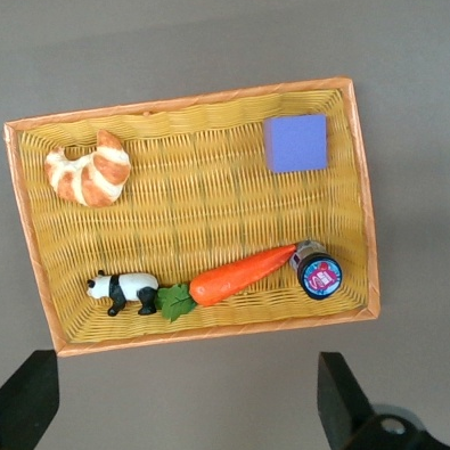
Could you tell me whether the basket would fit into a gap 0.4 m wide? yes
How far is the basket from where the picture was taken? The basket sits about 0.564 m away.
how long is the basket Roughly 0.395 m at its longest.
